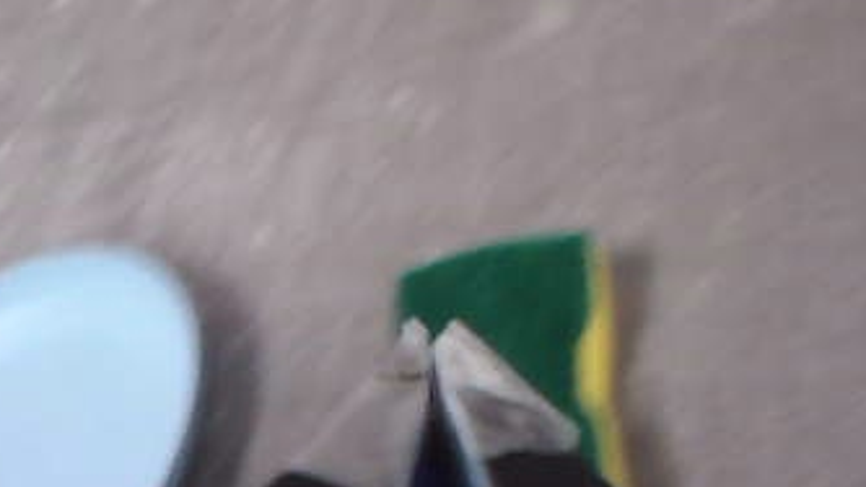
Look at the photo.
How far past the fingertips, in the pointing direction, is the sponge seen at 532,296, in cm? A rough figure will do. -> The sponge seen at 532,296 is 19cm ahead.
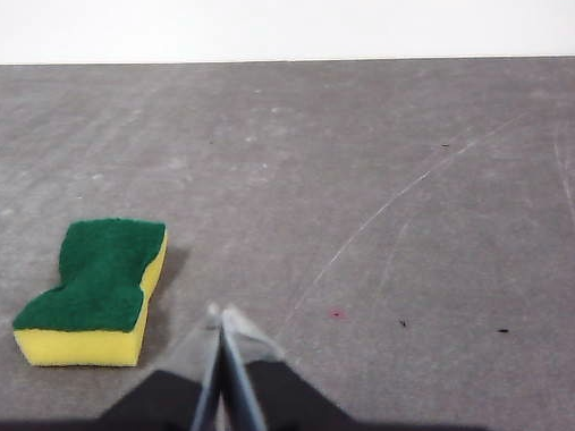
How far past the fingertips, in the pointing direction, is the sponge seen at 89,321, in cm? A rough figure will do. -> The sponge seen at 89,321 is 11cm ahead.
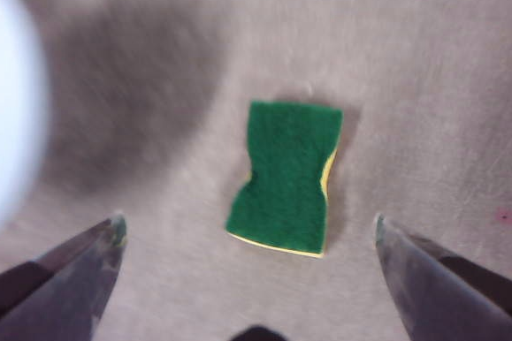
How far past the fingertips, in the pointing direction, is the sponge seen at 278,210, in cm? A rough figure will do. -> The sponge seen at 278,210 is 11cm ahead.
